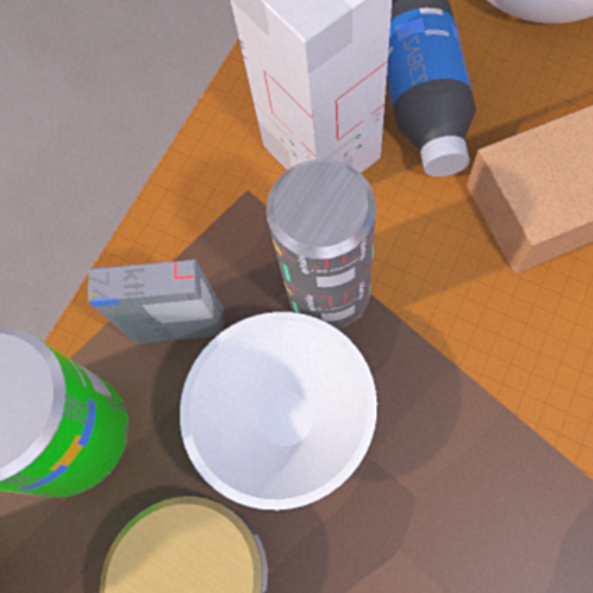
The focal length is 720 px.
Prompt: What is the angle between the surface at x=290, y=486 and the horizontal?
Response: Roughly 55°.

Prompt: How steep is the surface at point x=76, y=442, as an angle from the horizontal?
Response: Roughly 90°.

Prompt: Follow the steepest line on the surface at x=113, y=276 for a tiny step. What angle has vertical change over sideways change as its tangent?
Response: Roughly 0°.

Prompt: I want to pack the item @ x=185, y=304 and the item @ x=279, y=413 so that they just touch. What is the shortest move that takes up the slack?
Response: Roughly 1.3 cm.

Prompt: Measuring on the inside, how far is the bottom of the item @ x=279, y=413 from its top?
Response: Roughly 4.5 cm.

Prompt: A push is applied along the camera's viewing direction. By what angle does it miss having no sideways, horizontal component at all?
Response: Roughly 19°.

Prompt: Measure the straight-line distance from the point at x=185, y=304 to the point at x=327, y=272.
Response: Roughly 8.9 cm.

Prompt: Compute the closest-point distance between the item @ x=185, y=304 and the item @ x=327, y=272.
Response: Roughly 4.3 cm.

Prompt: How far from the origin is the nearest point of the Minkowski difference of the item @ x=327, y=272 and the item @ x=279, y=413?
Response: Roughly 0.5 cm.

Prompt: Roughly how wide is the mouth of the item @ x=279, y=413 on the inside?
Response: Roughly 9.8 cm.

